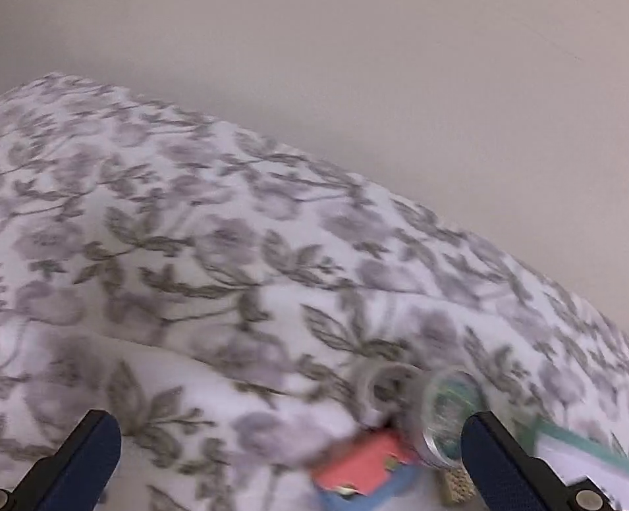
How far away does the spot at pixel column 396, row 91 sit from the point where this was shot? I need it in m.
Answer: 0.431
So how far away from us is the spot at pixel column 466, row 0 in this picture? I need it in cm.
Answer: 34.3
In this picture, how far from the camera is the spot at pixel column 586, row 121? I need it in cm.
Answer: 35.8
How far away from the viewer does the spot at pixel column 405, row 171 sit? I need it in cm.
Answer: 47.9
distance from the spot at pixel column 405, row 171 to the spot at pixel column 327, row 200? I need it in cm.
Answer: 11.2
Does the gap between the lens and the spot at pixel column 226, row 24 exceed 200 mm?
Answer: yes
